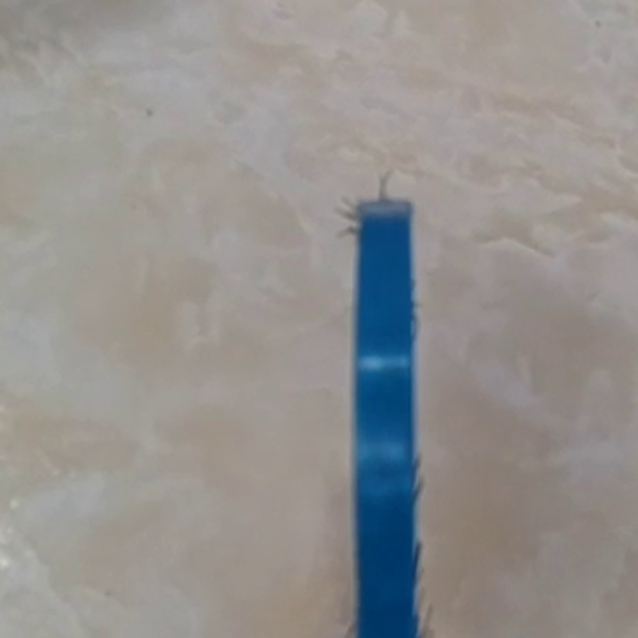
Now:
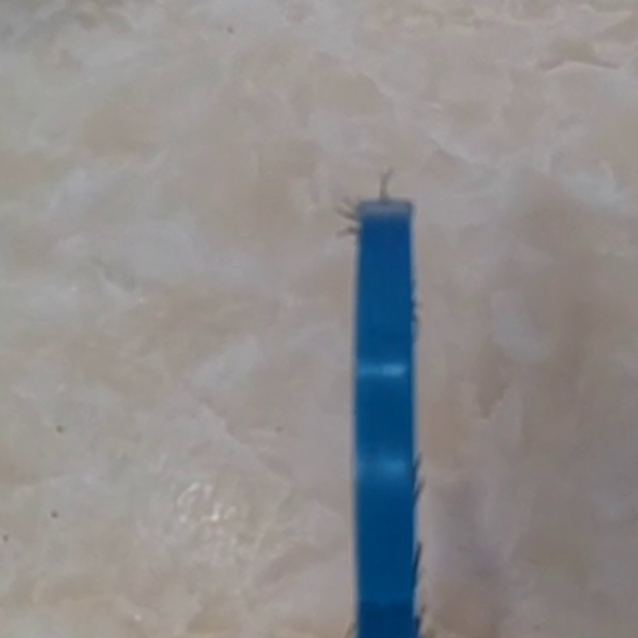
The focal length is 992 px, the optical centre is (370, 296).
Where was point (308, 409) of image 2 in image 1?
[147, 575]
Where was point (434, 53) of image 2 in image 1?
[366, 195]
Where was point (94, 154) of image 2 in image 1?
out of view
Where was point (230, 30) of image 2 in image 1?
[149, 112]
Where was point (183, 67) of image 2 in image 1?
[88, 141]
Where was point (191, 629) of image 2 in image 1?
out of view
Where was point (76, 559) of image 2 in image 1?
out of view
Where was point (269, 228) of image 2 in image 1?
[144, 353]
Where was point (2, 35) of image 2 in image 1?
out of view
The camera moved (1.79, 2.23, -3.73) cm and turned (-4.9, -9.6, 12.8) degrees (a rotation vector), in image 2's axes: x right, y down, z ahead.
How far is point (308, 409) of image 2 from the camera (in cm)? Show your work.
Match in image 1: (147, 575)
Lens distortion: too large to triangulate
Estimated depth ~ 28.8 cm
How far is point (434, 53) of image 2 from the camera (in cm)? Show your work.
Match in image 1: (366, 195)
Lens distortion: small
Without the rotation = (366, 195) rotated by (4.9, 9.6, -12.8) degrees = (501, 92)
Disparity in x = 501 - 434 = 67 px
Pixels from centre = 501 - 370 = 131 px
Depth = (focal length * move right - pixels from centre * move ahead) / disparity = (992 * 1.79 - 131 * (-3.73)) / 67 = (1775.68 - (-488.63)) / 67 = 2264.31 / 67 = 33.8 cm
